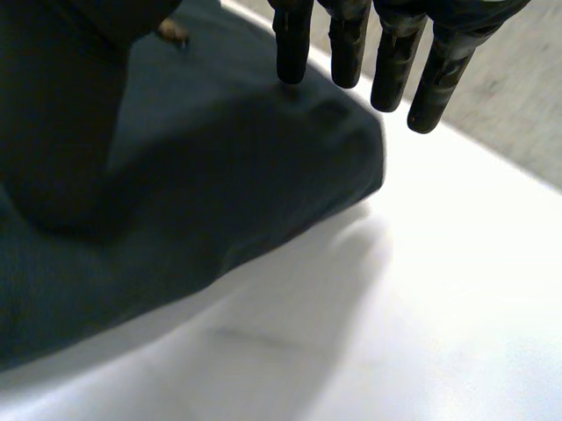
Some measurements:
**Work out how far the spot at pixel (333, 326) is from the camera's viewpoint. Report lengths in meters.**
0.160

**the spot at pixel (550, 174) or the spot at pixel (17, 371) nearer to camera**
spot at pixel (17, 371)

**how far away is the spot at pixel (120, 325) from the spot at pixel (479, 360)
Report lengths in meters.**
0.172

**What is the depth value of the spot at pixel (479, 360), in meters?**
0.175

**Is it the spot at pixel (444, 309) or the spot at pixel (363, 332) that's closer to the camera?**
spot at pixel (363, 332)

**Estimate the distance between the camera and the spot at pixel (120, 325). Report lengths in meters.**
0.128

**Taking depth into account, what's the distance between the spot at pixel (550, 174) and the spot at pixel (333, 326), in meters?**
0.486

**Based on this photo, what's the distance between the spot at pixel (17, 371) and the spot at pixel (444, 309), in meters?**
0.198

